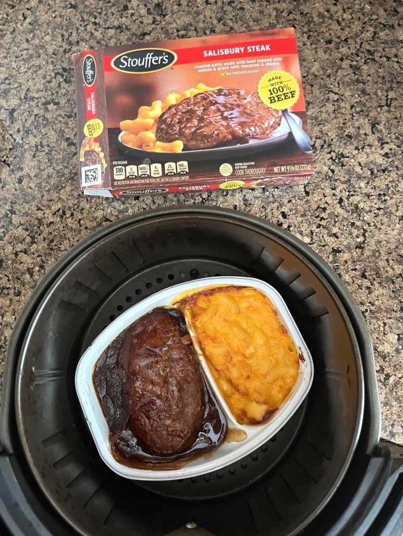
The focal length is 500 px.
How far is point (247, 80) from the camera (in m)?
0.430
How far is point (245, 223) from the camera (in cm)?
35.7
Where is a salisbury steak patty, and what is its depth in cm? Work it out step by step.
Location: (153, 385)
Endpoints: (146, 314), (159, 456)
Size in the image = √((159 − 146)² + (456 − 314)²) = 143 px
Real size ≈ 10.9 cm
Depth = focal length × real size / size in the image = 500 × 10.9 / 143 = 38.1 cm
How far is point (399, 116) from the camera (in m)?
0.448
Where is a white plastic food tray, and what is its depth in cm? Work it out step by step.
Location: (225, 447)
Endpoints: (83, 410), (310, 359)
Size in the image = √((310 − 83)² + (410 − 359)²) = 233 px
Real size ≈ 17.4 cm
Depth = focal length × real size / size in the image = 500 × 17.4 / 233 = 37.3 cm
